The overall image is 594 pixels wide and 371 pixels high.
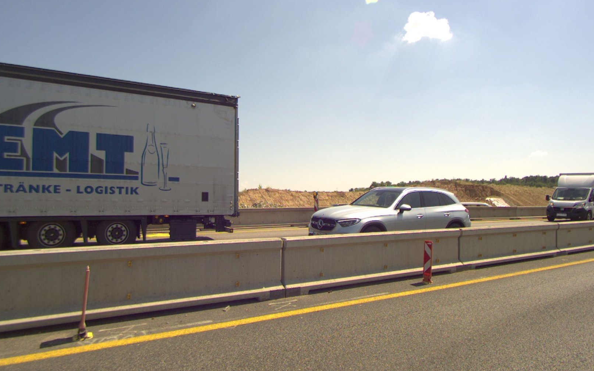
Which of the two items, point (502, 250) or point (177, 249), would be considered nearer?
point (177, 249)

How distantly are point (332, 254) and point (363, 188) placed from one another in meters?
74.8

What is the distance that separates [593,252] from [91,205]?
12.5 meters

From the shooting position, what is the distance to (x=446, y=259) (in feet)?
23.1

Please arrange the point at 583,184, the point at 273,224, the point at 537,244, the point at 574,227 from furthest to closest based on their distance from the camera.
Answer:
1. the point at 583,184
2. the point at 273,224
3. the point at 574,227
4. the point at 537,244

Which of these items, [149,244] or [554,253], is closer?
[149,244]

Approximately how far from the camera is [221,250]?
4594 mm

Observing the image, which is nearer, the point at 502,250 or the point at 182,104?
the point at 502,250

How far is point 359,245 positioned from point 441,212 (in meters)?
4.42

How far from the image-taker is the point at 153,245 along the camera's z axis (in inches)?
166

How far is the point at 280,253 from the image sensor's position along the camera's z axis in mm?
5126

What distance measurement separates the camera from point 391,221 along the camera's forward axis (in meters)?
8.53

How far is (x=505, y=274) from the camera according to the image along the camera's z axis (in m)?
6.76

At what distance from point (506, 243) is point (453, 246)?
1.95m

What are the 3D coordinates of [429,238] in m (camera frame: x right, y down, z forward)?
(2.33, 0.90, 6.45)

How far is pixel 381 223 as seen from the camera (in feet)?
27.4

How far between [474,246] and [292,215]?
8.87m

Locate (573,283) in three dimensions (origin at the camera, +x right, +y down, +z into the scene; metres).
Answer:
(4.65, 1.60, 6.24)

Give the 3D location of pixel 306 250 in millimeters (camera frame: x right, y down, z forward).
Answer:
(140, 926, 5382)

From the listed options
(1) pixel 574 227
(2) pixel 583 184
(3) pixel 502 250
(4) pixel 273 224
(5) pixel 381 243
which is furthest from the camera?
(2) pixel 583 184

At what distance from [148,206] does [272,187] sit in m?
59.0

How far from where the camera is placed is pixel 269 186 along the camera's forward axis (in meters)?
67.9

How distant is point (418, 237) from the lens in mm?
6512
